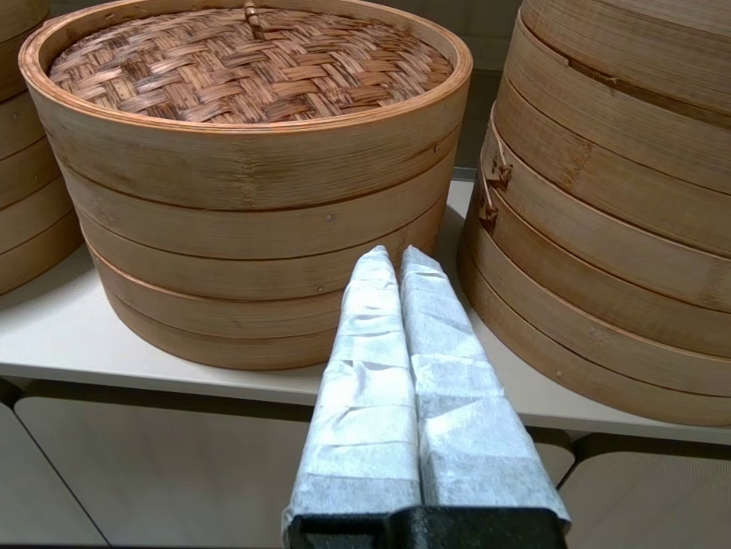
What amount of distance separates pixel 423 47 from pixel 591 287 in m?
0.197

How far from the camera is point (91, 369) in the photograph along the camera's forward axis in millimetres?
324

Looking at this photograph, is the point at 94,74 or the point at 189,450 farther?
the point at 189,450

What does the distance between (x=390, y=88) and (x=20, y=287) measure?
317mm

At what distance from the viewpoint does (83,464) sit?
399mm

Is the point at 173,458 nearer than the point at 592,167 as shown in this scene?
No

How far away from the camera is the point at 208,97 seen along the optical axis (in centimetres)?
25.5

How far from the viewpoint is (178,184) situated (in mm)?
240

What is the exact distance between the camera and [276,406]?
0.355 m

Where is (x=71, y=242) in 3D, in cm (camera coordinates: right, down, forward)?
(-24.3, -2.6, 39.7)

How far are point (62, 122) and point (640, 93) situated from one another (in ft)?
0.918

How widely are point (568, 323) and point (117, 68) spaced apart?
1.012 feet

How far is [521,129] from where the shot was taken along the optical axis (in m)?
0.294

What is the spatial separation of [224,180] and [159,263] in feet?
0.261

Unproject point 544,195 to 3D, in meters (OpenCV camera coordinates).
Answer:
(0.104, -0.046, 0.287)

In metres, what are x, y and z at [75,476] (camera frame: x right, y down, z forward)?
(-0.252, 0.176, 0.415)

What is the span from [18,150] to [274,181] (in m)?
0.219

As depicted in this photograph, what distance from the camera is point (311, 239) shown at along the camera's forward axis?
273mm

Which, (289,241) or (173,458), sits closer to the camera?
(289,241)

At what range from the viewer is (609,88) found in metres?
0.235

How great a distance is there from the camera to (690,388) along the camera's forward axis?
0.963ft
